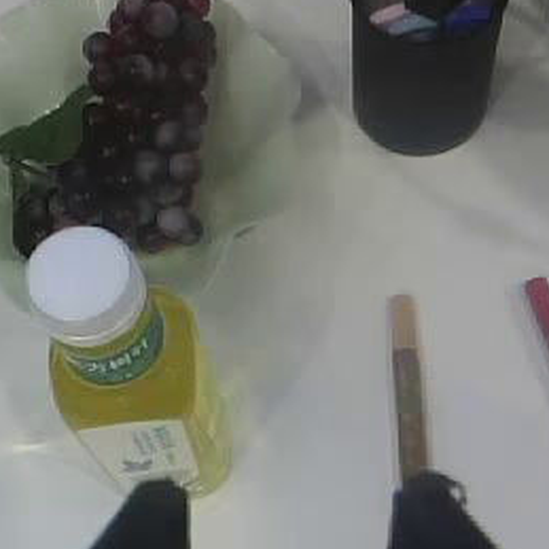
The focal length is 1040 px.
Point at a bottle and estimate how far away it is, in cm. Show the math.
Pixel: (132, 384)
Edge pixels: (53, 388), (198, 340)
Span in pixels = √((198 − 53)² + (388 − 340)²) = 153 px
Real span ≈ 6.1 cm
Depth = focal length × real span / span in pixels = 1040 × 6.1 / 153 = 41.5 cm
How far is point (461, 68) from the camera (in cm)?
54.3
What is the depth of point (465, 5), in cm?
51.9
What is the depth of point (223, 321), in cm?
57.5
